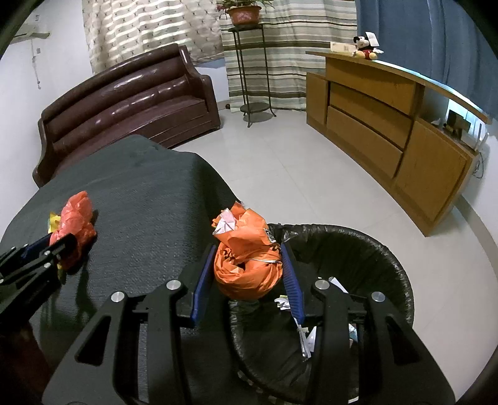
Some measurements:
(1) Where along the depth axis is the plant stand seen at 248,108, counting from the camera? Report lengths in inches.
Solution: 61.6 in.
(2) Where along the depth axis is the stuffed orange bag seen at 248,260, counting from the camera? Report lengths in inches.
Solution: 4.0 in.
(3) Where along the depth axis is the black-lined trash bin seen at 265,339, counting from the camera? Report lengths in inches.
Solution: 7.5 in.
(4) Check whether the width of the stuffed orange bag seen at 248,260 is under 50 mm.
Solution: Yes.
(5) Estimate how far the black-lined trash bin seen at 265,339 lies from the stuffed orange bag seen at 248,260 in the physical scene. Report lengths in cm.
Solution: 16.3 cm.
